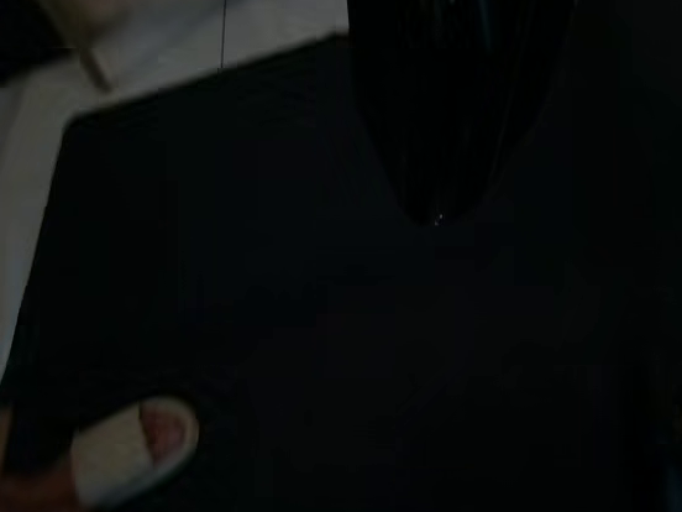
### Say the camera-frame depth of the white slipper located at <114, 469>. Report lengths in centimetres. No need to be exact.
Roughly 47 cm.

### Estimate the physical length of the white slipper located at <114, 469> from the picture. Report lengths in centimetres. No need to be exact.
It's about 13 cm long.

